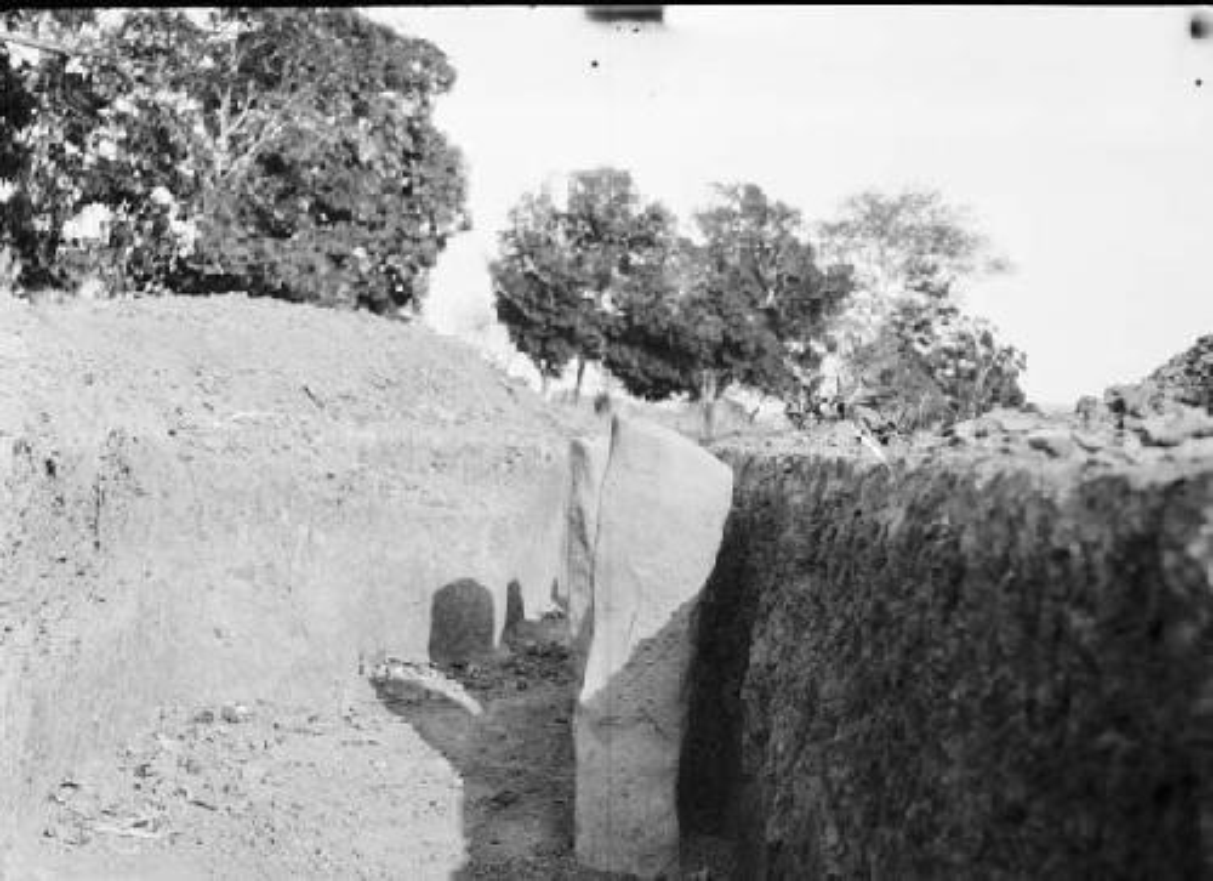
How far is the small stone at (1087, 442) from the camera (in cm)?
310.2
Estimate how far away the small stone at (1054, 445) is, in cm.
319.5
